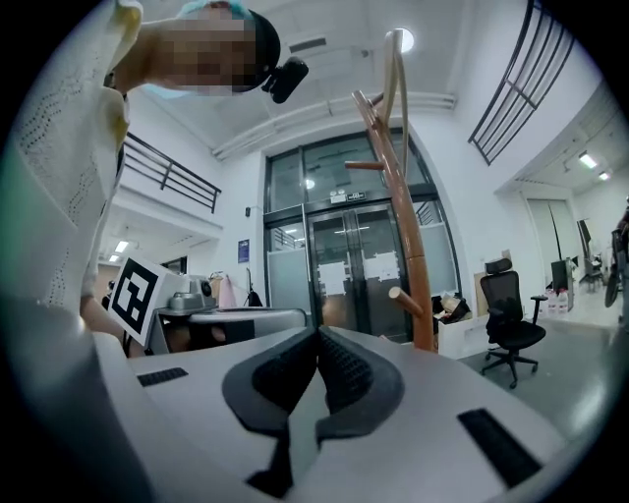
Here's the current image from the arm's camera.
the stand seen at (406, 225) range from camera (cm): 23
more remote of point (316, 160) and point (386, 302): point (316, 160)
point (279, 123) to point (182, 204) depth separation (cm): 83
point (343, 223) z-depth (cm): 273
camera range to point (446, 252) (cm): 223
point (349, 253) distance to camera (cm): 263
